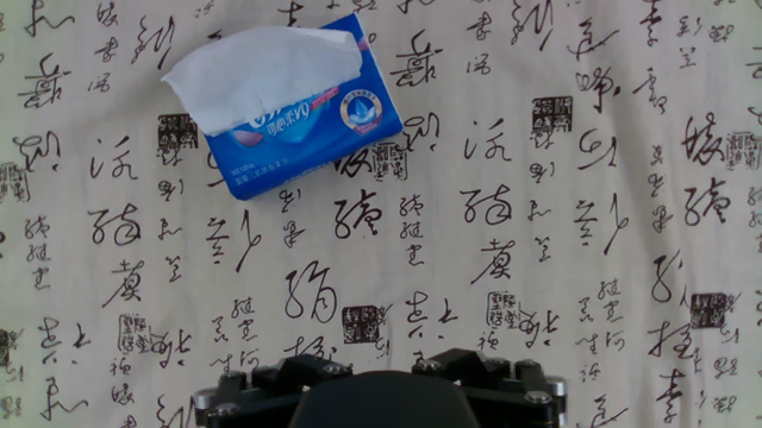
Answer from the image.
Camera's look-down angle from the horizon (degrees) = 89
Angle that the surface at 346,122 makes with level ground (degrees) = 7
